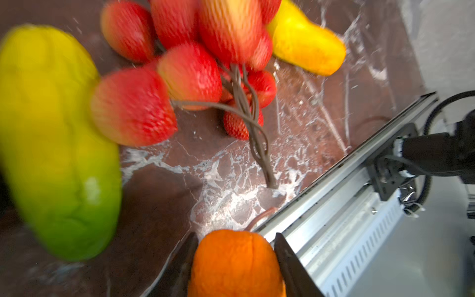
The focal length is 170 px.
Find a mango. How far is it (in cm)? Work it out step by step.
Pixel: (60, 167)
Edge pixels: (60, 31), (60, 257)
Span in the image = 257 - 31 = 226 px
True span ~ 11.3 cm
Distance from the camera = focal length * true span / span in the image = 170 * 11.3 / 226 = 8.5 cm
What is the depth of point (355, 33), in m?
0.310
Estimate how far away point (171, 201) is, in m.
0.142
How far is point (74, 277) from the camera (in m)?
0.111
